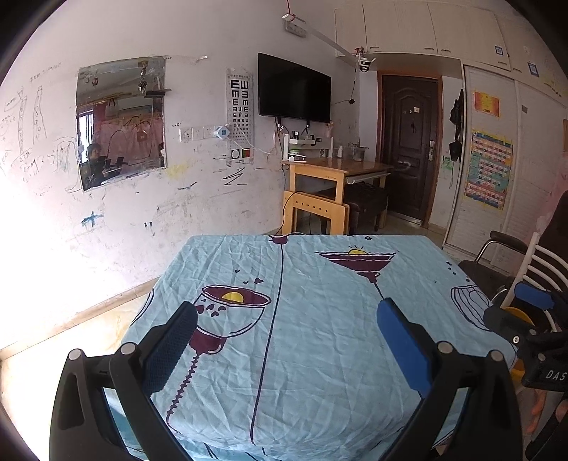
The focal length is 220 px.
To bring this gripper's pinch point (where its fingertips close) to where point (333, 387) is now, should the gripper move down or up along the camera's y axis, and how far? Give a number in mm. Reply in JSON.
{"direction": "down", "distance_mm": 106}

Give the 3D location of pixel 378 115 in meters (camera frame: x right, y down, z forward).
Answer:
(1.242, -1.681, 2.345)

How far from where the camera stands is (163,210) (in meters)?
1.270

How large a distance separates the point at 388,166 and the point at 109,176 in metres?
2.505

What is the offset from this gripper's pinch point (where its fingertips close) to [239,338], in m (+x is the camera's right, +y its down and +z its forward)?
(-0.052, 0.077, 0.101)

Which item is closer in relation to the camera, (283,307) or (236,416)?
(236,416)

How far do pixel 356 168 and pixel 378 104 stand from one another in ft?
5.067

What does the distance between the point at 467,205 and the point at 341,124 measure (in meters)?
1.692

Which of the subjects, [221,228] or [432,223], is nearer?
[221,228]

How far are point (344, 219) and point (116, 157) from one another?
163.6 cm

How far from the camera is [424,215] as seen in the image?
2.445 meters

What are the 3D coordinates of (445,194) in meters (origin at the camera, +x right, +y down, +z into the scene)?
(1.970, -0.582, 2.105)

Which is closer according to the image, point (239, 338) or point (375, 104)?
point (239, 338)

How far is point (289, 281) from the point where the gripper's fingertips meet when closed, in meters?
0.204

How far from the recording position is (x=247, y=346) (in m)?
0.222

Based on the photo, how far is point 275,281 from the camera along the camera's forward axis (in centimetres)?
33.5

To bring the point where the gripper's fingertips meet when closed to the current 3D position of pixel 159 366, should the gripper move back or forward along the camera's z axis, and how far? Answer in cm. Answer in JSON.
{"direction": "back", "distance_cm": 6.6}

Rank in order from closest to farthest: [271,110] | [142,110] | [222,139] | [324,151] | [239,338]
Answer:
[239,338]
[142,110]
[222,139]
[271,110]
[324,151]

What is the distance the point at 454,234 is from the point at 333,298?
224.1 centimetres

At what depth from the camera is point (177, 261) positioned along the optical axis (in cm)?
37.3

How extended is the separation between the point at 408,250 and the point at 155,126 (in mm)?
1420

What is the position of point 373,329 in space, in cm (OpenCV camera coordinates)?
(11.0, 10.9, 24.0)

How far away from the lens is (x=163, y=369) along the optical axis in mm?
66

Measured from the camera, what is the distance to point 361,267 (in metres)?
0.367

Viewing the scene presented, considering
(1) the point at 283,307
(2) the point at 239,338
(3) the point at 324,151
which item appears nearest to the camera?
(2) the point at 239,338

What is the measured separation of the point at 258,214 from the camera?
1878 mm

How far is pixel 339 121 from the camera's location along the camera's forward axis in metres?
2.233
